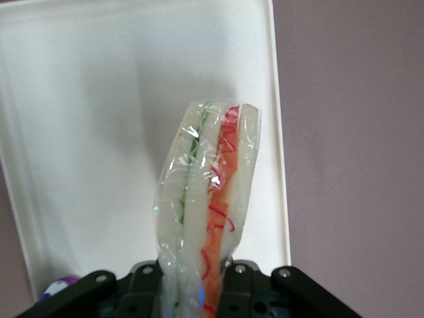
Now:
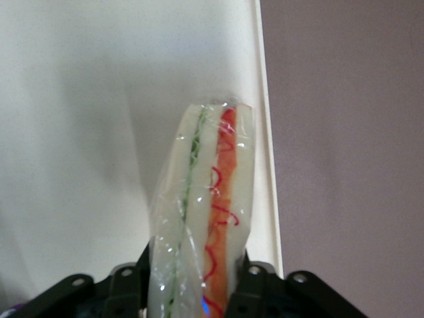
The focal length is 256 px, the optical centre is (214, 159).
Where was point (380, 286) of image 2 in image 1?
[376, 270]
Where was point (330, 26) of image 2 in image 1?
[334, 43]
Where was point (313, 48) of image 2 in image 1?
[320, 61]
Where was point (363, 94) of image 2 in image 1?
[362, 102]
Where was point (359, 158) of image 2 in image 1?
[358, 157]
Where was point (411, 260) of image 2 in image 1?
[403, 247]
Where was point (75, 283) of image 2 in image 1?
on the gripper
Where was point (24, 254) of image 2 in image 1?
[68, 235]
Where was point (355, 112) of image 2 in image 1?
[355, 117]
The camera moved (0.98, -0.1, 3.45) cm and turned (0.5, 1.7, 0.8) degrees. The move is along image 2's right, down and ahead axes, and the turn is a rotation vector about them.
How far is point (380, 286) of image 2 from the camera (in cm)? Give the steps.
Same point in image 1: (376, 270)
Lens distortion: small
With the camera's turn undone = (376, 270) rotated by (-0.5, -1.7, -0.8) degrees = (368, 268)
Disparity in y = 268 - 286 = -18 px
Pixels from centre = 268 - 159 = 109 px
Depth = (focal length * move down - pixels from centre * move ahead) / disparity = (256 * (-0.1) - 109 * 3.45) / (-18) = (-25.6 - 376.05) / (-18) = -401.65 / (-18) = 22.3 cm
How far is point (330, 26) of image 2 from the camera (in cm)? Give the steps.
Same point in image 1: (334, 43)
Lens distortion: small
With the camera's turn undone = (334, 43) rotated by (-0.5, -1.7, -0.8) degrees = (323, 46)
Disparity in y = 46 - 26 = 20 px
Pixels from centre = 46 - 159 = -113 px
Depth = (focal length * move down - pixels from centre * move ahead) / disparity = (256 * (-0.1) - (-113) * 3.45) / 20 = (-25.6 - (-389.85)) / 20 = 364.25 / 20 = 18.2 cm
